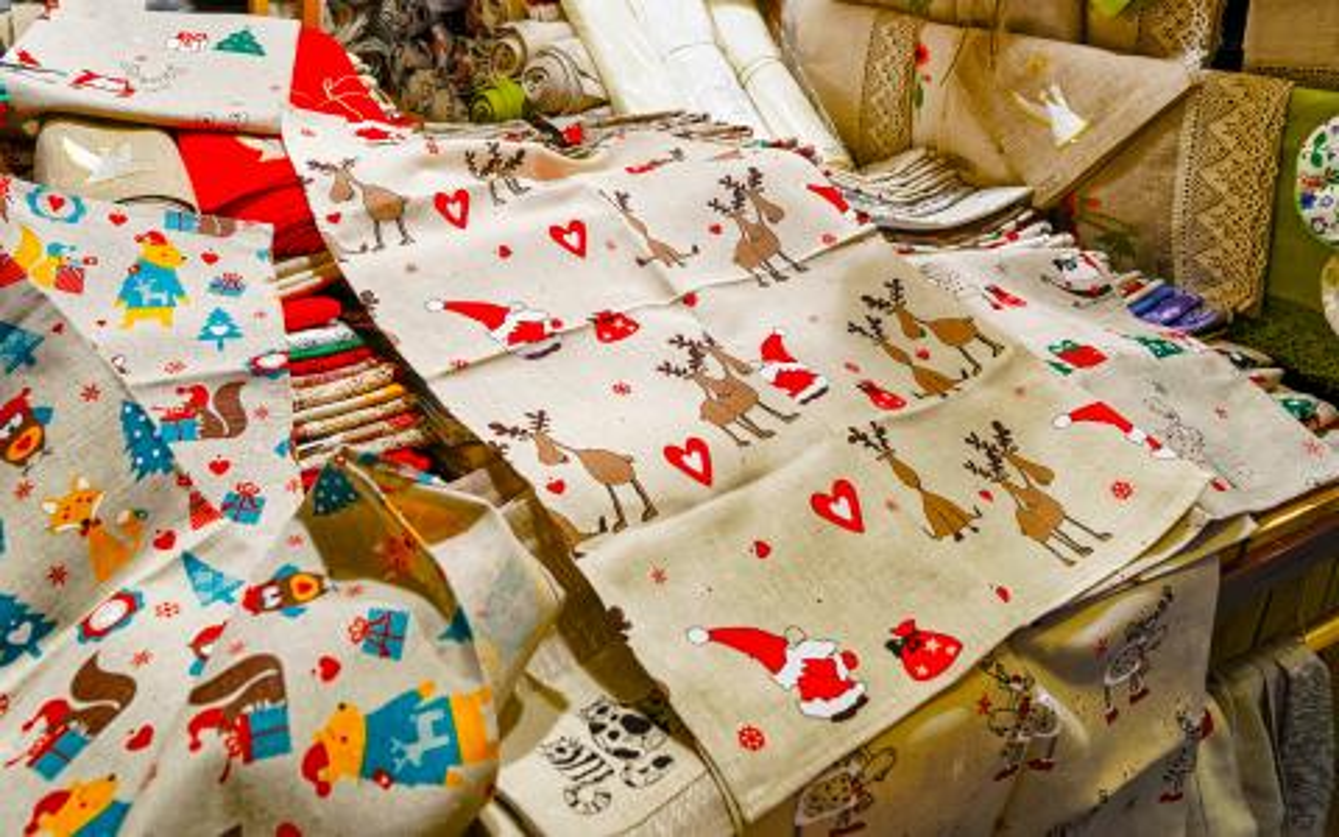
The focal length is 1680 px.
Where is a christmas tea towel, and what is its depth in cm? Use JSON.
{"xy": [737, 425], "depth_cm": 108.9}
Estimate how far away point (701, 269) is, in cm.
123.3
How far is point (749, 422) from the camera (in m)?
1.094
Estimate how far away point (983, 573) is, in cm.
102.8
